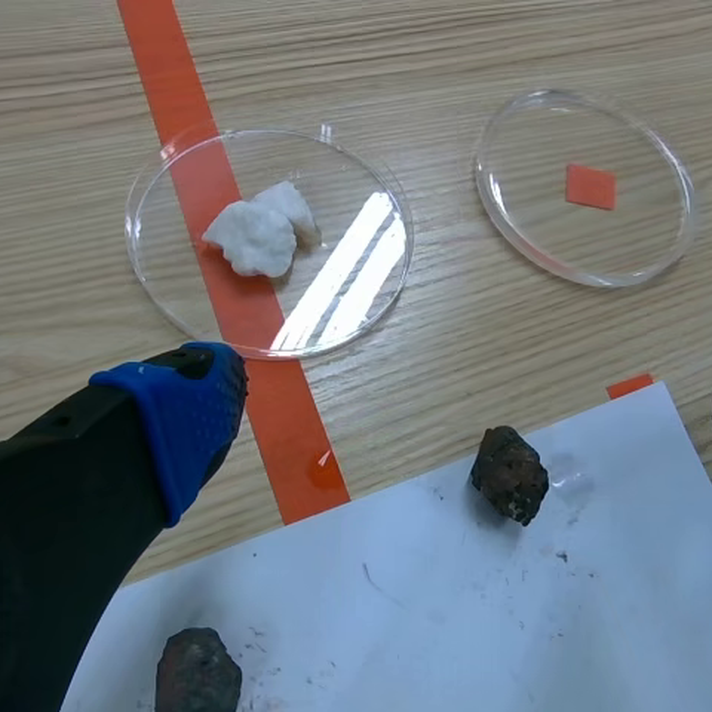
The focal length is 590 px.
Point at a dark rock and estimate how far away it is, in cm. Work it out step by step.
Pixel: (509, 475)
Edge pixels: (479, 445), (539, 505)
Size in pixels = √((539 - 479)² + (505 - 445)²) = 85 px
Actual size ≈ 2.4 cm
Distance = focal length · actual size / size in pixels = 590 · 2.4 / 85 = 16.7 cm
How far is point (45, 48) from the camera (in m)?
0.208
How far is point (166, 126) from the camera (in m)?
0.207
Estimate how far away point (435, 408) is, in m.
0.188
